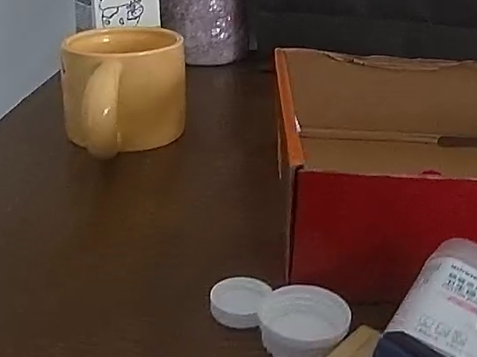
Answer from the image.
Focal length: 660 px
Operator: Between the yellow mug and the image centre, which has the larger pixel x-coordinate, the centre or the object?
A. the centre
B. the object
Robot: A
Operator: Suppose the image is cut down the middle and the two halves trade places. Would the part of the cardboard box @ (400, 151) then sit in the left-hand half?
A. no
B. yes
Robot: B
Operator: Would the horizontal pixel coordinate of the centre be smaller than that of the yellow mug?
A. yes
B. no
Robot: B
